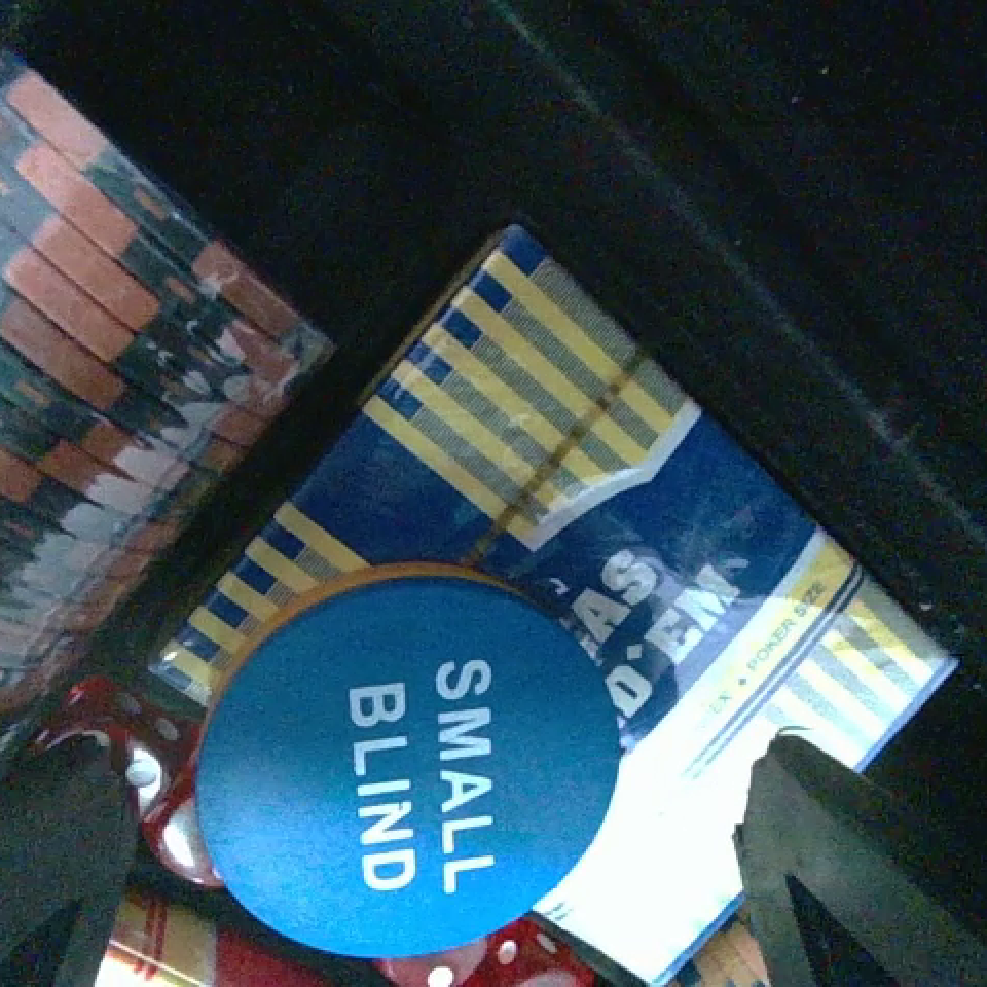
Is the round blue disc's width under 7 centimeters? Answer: yes
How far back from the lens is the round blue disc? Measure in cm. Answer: roughly 9.1 centimeters
